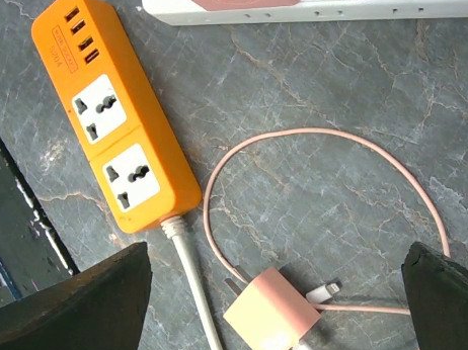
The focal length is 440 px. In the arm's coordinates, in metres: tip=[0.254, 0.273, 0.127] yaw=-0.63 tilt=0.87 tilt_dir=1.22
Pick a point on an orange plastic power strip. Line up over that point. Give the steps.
Orange plastic power strip: at (114, 110)
Spot straight below the gripper: (342, 218)
Error right in the image ~ -0.138 m
Error up in the image ~ 0.067 m
Image right, in the arm's axes = (cos(yaw), sin(yaw)) = (cos(-0.63), sin(-0.63)) = (0.808, -0.589)
Image up, in the arm's axes = (-sin(yaw), cos(yaw)) = (0.589, 0.808)
Move = error right * image right + error up * image up = -0.138 * (0.808, -0.589) + 0.067 * (0.589, 0.808) = (-0.072, 0.135) m
Target = tip + move = (0.254, 0.273) + (-0.072, 0.135) = (0.182, 0.408) m
Length of the move = sqrt((-0.072)**2 + 0.135**2) = 0.153 m
Lined up already (within 0.02 m)? 0.153 >= 0.02, so no
